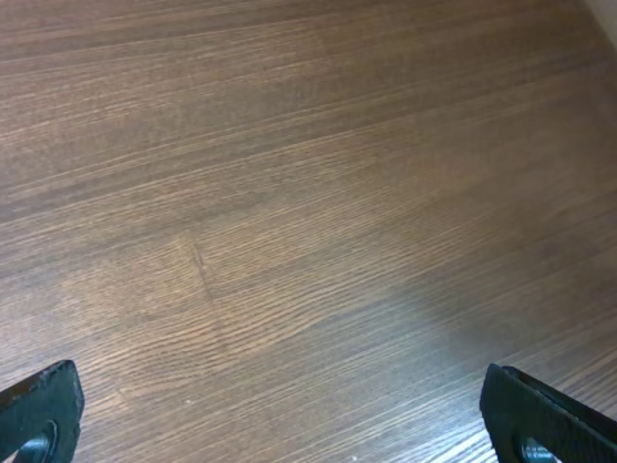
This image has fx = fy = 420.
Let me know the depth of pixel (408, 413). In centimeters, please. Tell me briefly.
Along the camera's viewing axis, pixel (408, 413) is 30.8 cm out.
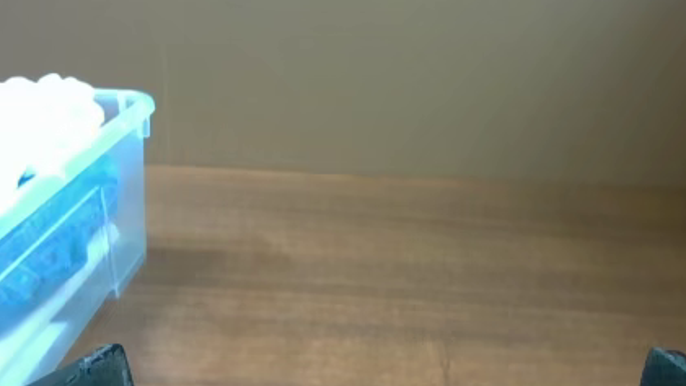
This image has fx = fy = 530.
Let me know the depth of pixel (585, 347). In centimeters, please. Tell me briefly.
Along the camera's viewing axis, pixel (585, 347) is 37.6 cm out.
